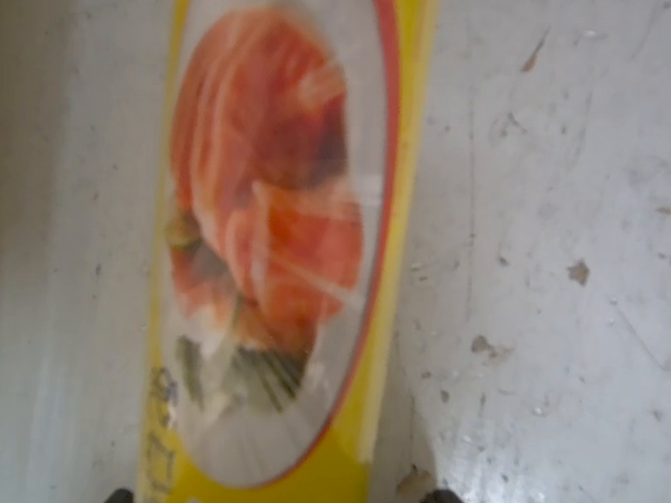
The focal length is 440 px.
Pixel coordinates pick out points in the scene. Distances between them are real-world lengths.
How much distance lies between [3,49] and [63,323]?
5.5 centimetres

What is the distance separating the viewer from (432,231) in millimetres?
94

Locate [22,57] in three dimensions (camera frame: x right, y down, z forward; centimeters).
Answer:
(-6.5, -3.8, 8.4)

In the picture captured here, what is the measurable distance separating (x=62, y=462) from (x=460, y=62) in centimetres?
12.0

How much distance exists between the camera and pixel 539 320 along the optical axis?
9.7 cm

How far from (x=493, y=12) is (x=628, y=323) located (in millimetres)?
66

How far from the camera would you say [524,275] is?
0.096 m

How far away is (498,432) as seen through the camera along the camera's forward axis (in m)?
0.099

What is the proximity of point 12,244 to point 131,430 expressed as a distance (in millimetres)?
47

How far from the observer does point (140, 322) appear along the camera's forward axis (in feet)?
0.299

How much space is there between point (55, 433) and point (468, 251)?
10.0cm

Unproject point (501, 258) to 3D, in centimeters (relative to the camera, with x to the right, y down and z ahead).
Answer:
(3.4, 0.2, 9.5)

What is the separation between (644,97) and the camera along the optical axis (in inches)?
3.71

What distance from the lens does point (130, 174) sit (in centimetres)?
8.8

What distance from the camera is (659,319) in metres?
0.099

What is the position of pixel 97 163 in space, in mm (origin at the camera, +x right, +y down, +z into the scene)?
(-50, -17, 87)

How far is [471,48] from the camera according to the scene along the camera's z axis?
0.091 metres
